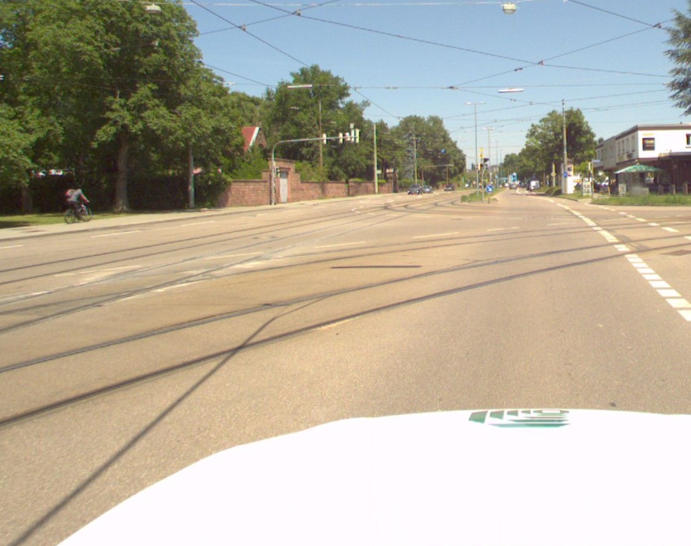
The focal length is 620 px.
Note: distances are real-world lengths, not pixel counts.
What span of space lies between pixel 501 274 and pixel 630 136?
190ft

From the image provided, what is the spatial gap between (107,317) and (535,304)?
5282mm

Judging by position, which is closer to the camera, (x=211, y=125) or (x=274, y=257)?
(x=274, y=257)

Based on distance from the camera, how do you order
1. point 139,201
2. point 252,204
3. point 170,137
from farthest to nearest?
point 252,204, point 139,201, point 170,137

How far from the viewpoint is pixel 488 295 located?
8388 millimetres

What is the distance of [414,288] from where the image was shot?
30.4 feet

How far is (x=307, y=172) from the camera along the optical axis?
70.3 meters

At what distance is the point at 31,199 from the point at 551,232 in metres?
39.8

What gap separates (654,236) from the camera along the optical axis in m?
15.4

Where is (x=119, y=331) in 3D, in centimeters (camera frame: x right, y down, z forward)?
(-229, 56, 780)

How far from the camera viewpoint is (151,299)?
9.92 metres

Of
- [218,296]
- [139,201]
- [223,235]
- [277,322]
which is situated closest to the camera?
[277,322]

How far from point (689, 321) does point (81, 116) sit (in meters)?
39.3

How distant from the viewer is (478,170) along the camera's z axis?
1943 inches

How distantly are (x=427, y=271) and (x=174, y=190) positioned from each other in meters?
38.4

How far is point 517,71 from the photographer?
752 inches

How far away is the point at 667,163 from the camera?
54446 millimetres

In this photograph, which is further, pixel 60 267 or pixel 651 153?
pixel 651 153

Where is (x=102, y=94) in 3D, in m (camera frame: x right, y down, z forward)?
(-12.96, -10.07, 38.34)

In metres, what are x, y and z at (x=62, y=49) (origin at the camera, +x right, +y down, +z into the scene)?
(-14.07, -11.64, 35.64)

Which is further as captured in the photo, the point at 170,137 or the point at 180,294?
the point at 170,137

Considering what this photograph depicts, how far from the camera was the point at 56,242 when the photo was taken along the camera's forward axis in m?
22.8

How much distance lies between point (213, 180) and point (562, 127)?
43.2 m
